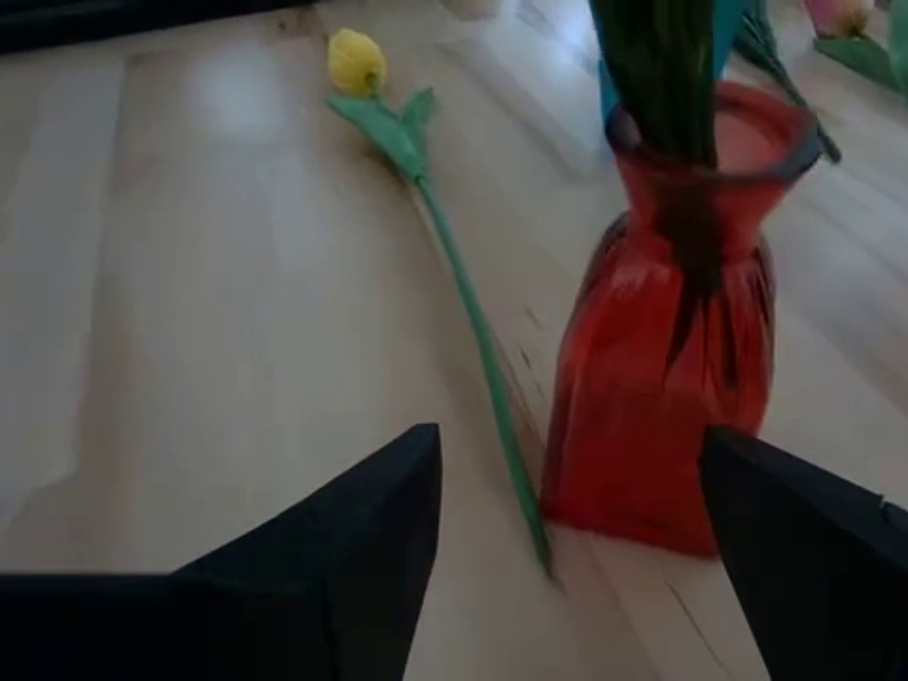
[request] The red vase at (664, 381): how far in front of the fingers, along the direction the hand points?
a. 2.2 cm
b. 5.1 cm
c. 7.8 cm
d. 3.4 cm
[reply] a
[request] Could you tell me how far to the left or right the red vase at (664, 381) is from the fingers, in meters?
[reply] right by 0.019 m
